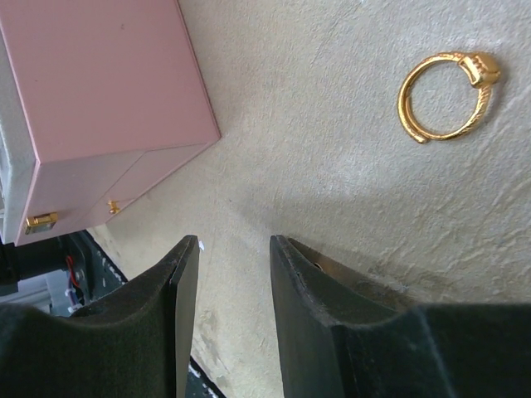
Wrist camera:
Q1. What lateral offset separates the open pink rectangular jewellery box at column 94, row 83 from the gripper's fingertips? Reply in plain English.
A1. Around 0.054 m to the left.

Q2. How far do I shift left or right to line up with the small square setting at column 482, row 68? Reply in plain English.
A2. Maybe 0.055 m to the right.

Q3. Forward gap along the gripper's axis between gripper tips and the open pink rectangular jewellery box at column 94, row 83? Reply in plain English.
A3. 0.042 m or so.

